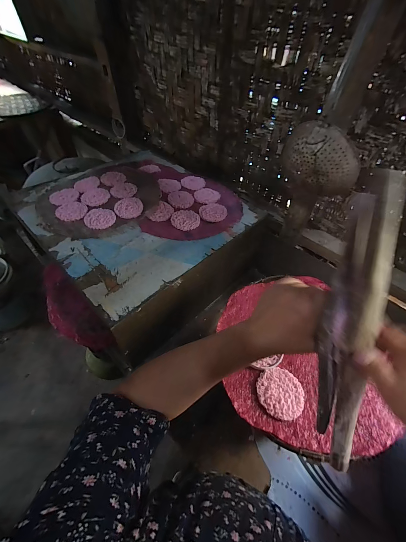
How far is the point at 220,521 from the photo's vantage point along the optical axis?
23.8 cm

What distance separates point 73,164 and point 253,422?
1.26 m

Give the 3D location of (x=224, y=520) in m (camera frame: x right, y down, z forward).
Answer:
(0.022, 0.252, 0.240)

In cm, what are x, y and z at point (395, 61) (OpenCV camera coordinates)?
(40.4, -43.9, 50.0)

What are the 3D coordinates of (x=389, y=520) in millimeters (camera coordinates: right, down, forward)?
(355, 474, 452)

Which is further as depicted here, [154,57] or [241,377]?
[154,57]

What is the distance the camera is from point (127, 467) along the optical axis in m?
0.22

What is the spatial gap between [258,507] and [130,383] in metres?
0.21

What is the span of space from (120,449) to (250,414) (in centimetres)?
23.0

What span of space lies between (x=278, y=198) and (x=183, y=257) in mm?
512

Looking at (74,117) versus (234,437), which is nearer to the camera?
(234,437)

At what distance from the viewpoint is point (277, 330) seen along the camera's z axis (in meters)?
0.27

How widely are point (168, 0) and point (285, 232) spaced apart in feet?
2.67

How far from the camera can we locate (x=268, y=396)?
0.41m

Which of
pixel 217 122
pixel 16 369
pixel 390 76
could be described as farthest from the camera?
pixel 16 369

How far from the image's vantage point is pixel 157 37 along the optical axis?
33.26 inches

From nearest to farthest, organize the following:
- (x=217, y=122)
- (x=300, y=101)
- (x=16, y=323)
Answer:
(x=300, y=101) < (x=217, y=122) < (x=16, y=323)

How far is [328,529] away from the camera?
0.46m

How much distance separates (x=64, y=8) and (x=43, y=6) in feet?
1.66

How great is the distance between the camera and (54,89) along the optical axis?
1528mm

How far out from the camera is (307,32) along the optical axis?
1.828 ft

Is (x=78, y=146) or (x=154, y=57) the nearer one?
(x=154, y=57)

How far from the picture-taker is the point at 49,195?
714 mm
